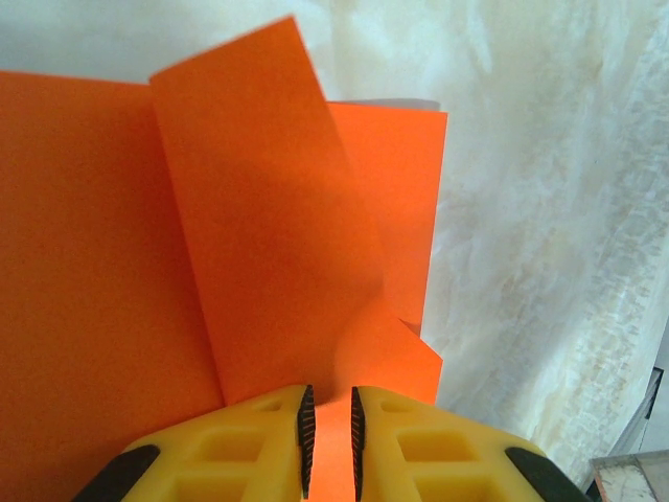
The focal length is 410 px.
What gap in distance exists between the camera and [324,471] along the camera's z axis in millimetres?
102

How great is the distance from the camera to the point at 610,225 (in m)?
0.224

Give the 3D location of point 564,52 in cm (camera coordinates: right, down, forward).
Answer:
(8.1, -6.8, 13.8)

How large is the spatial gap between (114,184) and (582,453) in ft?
1.329

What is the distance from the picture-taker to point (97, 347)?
0.060m

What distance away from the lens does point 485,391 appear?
16.4cm

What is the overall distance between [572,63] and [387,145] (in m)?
0.102

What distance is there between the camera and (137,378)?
0.214ft

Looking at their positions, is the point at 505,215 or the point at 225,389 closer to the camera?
the point at 225,389

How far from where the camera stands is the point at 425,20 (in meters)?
0.090

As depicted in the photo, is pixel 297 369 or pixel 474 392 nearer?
pixel 297 369

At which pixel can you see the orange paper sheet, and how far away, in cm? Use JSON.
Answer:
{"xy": [94, 260], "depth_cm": 5.7}

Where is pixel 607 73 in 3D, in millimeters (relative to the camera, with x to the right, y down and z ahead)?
(116, -74, 168)

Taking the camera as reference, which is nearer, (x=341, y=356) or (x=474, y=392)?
(x=341, y=356)

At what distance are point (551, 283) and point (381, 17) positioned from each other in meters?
0.149

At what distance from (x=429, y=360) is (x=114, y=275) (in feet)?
0.305

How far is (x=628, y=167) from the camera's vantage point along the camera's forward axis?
0.220 meters

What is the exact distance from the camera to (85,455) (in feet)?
0.206
